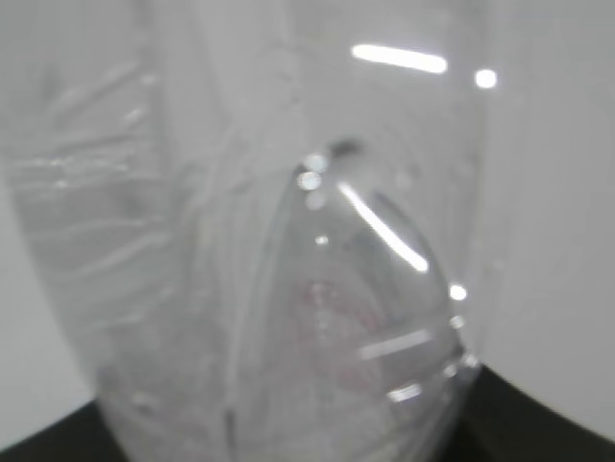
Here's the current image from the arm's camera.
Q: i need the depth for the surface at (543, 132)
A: From the lens, the surface at (543, 132) is about 347 millimetres away.
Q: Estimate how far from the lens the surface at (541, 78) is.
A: The distance from the camera to the surface at (541, 78) is 355 millimetres.
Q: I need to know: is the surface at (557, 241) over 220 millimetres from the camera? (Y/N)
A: Y
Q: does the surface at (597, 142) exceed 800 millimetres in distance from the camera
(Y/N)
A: N
